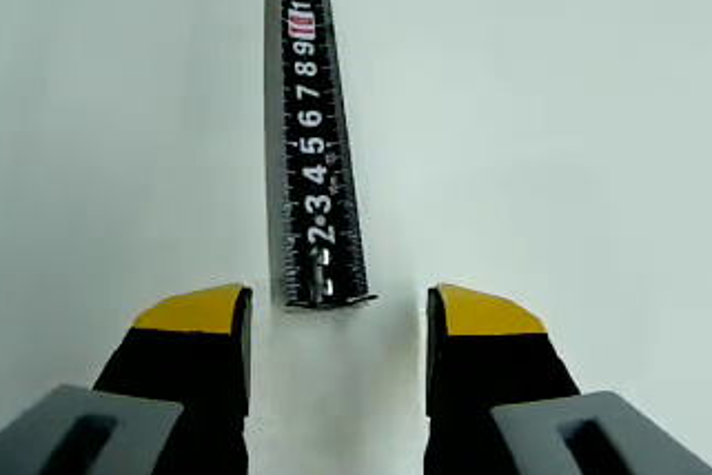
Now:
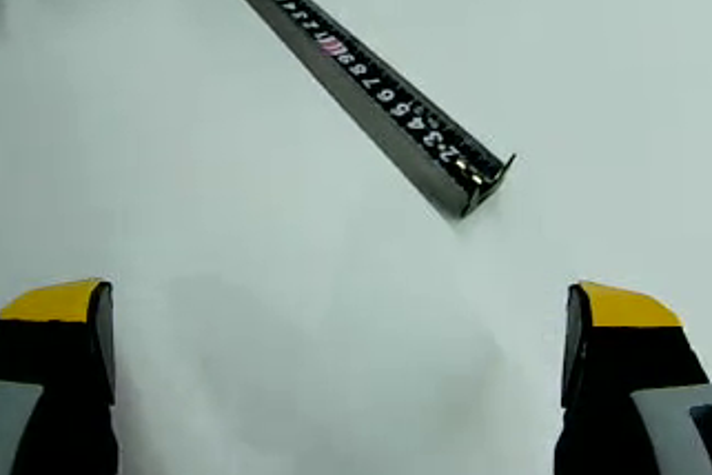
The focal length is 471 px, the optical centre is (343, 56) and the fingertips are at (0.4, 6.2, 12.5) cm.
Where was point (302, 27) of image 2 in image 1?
out of view
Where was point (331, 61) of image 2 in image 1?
[283, 42]
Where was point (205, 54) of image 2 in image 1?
out of view
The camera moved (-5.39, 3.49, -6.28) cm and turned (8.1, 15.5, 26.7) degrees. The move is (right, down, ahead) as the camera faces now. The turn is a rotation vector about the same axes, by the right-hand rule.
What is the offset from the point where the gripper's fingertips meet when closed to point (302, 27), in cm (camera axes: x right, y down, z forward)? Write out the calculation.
Same point in image 1: out of view, so can't triangulate
Depth by eye ≈ 23.7 cm
Right of the camera = (x − centre x) × depth / focal length = (302 − 343) × 23.7 / 471 = -2.1 cm
Down from the camera = (y − centre y) × depth / focal length = (27 − 56) × 23.7 / 471 = -1.5 cm
Offset = (right, down, depth) − fingertips = (-2.1, -1.5, 23.7) − (0.4, 6.2, 12.5) = (-2.5, -7.7, 11.2) cm
Would closing now pinch that exact spot? no
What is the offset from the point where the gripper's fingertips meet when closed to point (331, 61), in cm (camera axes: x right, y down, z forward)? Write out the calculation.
Same point in image 1: (283, 42)
Lens distortion: small
Corrected for the turn = (283, 42) rotated by (-8.1, -15.5, -26.7) degrees = (165, 170)
Shift in x = 165 − 331 = -166 px
Pixels from centre = 165 − 343 = -178 px
Depth = (focal length × move right − pixels from centre × move ahead) / shift = (471 × (-5.39) − (-178) × (-6.28)) / (-166) = (-2538.69 − 1117.84) / (-166) = -3656.53 / (-166) = 22.0 cm
Right of the camera = (x − centre x) × depth / focal length = (331 − 343) × 22.0 / 471 = -0.6 cm
Down from the camera = (y − centre y) × depth / focal length = (61 − 56) × 22.0 / 471 = 0.2 cm
Offset = (right, down, depth) − fingertips = (-0.6, 0.2, 22.0) − (0.4, 6.2, 12.5) = (-1.0, -6.0, 9.5) cm
Would closing now pinch that exact spot? no
